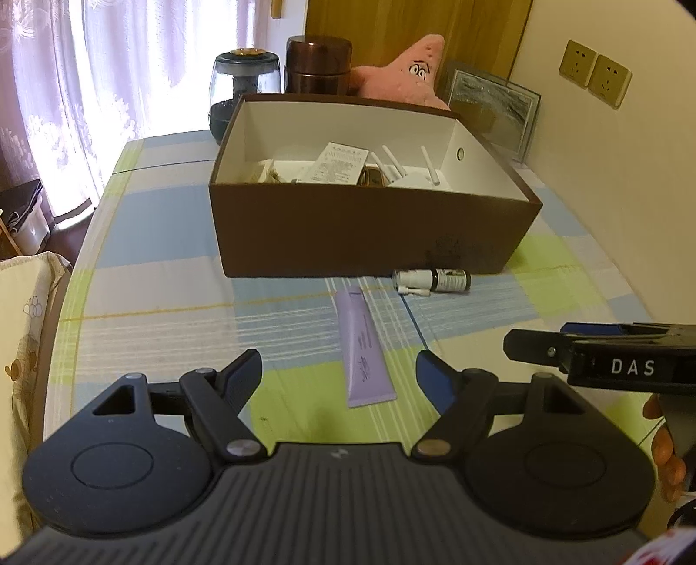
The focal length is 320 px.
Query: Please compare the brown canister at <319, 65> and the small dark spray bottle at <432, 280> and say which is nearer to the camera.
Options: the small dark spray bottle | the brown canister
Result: the small dark spray bottle
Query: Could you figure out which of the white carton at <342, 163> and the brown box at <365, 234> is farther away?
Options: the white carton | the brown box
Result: the white carton
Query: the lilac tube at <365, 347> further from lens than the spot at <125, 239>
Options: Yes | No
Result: No
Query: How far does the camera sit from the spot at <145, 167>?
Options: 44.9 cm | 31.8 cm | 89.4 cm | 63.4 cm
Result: 44.9 cm
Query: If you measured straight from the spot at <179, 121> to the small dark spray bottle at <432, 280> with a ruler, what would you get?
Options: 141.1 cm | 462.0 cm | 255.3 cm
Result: 141.1 cm
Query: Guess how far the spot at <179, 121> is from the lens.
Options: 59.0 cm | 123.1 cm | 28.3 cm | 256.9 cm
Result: 123.1 cm
